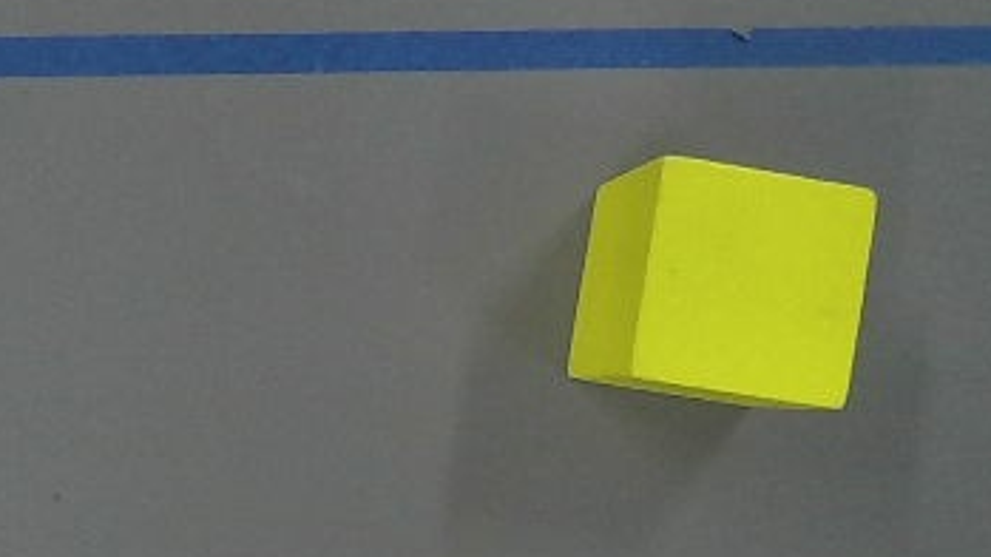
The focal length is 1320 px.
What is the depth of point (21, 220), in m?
0.325
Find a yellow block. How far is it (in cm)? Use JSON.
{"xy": [719, 294], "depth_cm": 28.7}
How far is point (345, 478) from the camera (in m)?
0.332
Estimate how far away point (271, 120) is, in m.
0.329
